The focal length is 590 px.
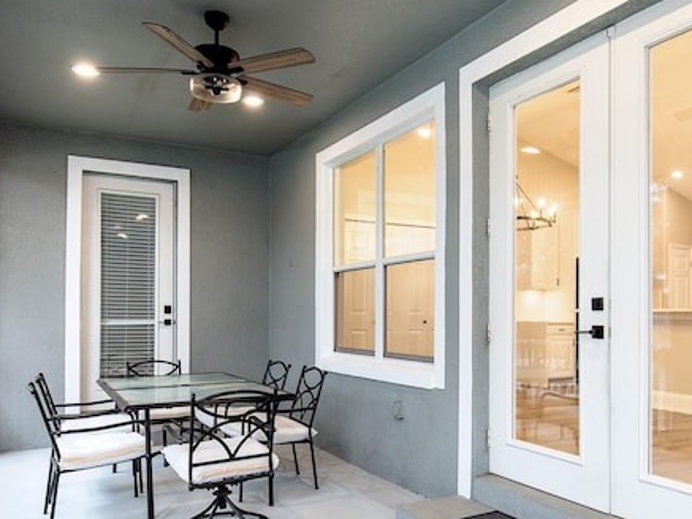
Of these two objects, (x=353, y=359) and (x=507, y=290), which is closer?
(x=507, y=290)

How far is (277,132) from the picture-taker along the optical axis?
5.43 m

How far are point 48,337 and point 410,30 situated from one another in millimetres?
3931

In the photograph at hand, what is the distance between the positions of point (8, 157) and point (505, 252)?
14.1 ft

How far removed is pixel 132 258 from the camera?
222 inches

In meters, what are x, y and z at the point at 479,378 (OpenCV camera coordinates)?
(0.75, 0.68, 3.31)

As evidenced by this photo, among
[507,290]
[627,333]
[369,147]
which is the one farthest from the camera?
[369,147]

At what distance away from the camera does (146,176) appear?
5644 millimetres

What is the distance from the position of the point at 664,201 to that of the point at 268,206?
14.2ft

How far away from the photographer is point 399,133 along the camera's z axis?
4.27 m

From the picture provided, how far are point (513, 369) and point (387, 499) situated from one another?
3.90 ft

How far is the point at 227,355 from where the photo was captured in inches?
233

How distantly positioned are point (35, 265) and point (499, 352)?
4.02 m

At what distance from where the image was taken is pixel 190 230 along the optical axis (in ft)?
19.1

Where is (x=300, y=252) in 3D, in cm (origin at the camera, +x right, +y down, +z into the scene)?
(-44, -6, 559)

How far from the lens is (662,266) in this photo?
253 centimetres

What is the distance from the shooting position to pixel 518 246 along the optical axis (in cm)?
324

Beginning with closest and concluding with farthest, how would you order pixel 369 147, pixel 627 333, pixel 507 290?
pixel 627 333 < pixel 507 290 < pixel 369 147

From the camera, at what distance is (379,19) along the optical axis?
337 cm

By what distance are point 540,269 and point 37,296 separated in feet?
13.8

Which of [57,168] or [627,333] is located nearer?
[627,333]

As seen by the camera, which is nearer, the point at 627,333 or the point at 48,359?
the point at 627,333

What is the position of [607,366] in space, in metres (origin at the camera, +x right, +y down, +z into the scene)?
(1.19, 0.49, 2.66)
